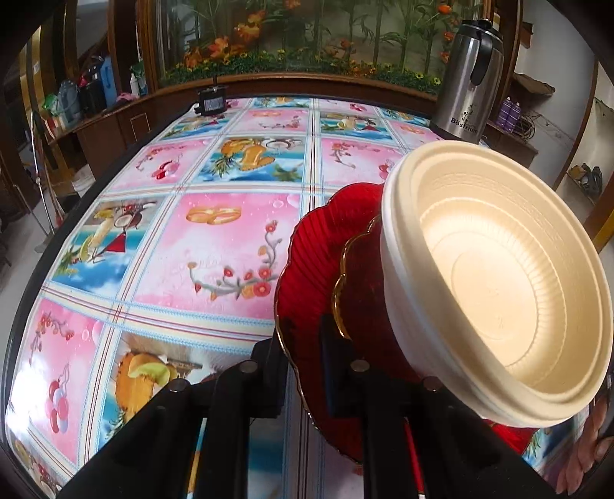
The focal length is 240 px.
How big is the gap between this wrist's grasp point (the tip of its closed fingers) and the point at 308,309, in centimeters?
2.9

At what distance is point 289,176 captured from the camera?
244 millimetres

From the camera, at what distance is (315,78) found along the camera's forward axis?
0.903 meters

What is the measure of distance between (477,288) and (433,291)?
0.092 m

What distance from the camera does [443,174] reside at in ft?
0.350

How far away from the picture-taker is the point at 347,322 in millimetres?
108

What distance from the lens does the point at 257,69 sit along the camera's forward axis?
0.893 meters

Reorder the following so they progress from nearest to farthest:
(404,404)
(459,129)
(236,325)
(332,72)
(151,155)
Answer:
(404,404) → (236,325) → (151,155) → (459,129) → (332,72)

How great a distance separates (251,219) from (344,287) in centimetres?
11.7

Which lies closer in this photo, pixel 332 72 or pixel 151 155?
pixel 151 155

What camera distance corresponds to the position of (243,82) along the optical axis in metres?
0.907

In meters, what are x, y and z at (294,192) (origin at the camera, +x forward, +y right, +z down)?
(0.227, -0.012, -0.066)

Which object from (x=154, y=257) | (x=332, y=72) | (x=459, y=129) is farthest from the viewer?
(x=332, y=72)

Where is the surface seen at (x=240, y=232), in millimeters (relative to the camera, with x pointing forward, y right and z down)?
(191, -55, -22)

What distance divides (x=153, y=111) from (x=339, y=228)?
1.464 metres

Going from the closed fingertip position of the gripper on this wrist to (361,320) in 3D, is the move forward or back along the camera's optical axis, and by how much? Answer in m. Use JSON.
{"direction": "back", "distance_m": 0.021}

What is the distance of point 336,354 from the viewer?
0.257 feet

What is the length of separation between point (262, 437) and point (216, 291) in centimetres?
10.0

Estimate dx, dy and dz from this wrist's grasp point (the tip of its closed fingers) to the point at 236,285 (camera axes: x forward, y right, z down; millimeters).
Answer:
(29, -49, -16)

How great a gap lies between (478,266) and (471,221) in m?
0.029

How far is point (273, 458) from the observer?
0.092m

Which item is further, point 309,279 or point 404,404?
point 309,279

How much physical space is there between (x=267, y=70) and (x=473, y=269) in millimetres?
1278

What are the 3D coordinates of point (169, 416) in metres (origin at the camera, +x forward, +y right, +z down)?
(0.047, -0.039, 0.044)

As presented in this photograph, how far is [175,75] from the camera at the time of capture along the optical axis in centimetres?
84.8

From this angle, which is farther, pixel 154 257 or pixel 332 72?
pixel 332 72

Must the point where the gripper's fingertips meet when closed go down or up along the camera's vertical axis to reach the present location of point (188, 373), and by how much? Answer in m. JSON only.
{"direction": "down", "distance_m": 0.035}
